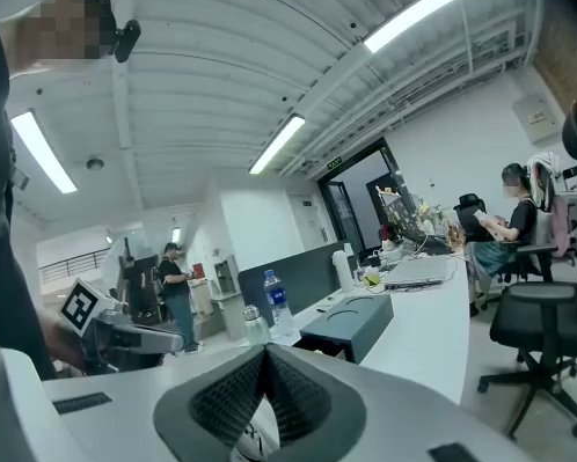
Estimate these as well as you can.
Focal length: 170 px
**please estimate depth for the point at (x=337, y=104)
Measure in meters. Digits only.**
2.33

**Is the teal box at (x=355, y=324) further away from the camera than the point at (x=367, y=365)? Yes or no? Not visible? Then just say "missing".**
Yes.

